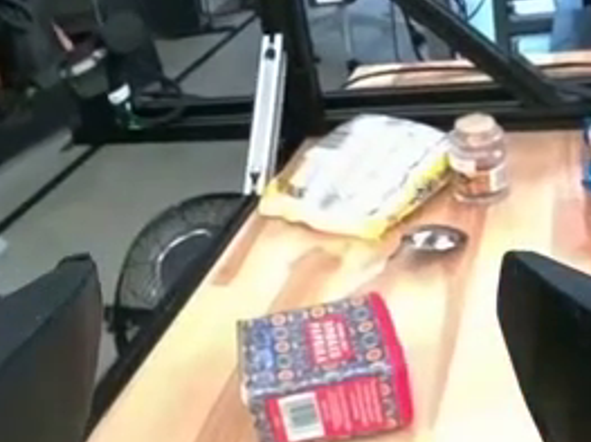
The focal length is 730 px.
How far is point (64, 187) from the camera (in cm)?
298.3
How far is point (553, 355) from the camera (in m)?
0.101
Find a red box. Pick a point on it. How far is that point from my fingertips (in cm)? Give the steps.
Where the fingertips would meet: at (316, 294), depth ≈ 10.9 cm
Red box: at (320, 375), depth ≈ 35.4 cm
Ahead = object depth - fingertip depth = 35.4 - 10.9 = 24.5 cm
Right of the fingertips ≈ 2.6 cm
Down from the fingertips ≈ 8.1 cm
Distance = sqrt(ahead^2 + right^2 + down^2) = sqrt(24.5^2 + 2.6^2 + 8.1^2) = 25.9 cm
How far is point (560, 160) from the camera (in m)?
0.571
